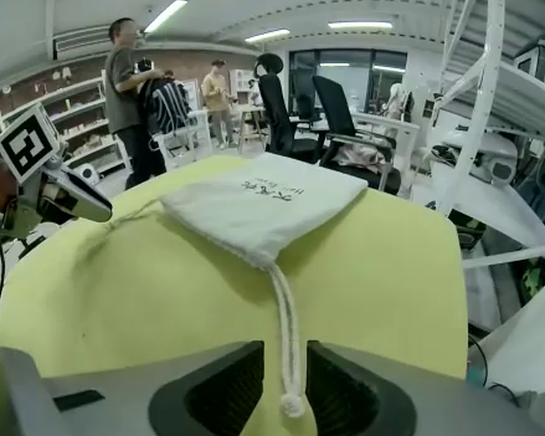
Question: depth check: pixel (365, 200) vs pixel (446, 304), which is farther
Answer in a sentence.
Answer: Pixel (365, 200) is the more distant one.

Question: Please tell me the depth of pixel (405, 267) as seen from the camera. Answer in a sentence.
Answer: It's roughly 176 millimetres from the lens.

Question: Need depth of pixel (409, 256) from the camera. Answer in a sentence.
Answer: I'd say 189 millimetres.

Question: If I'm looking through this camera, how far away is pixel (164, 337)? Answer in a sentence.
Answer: It's roughly 130 millimetres from the lens.

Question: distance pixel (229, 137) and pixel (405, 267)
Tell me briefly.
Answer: Roughly 4005 millimetres in a straight line.

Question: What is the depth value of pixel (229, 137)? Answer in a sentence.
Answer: It's about 3673 millimetres away.

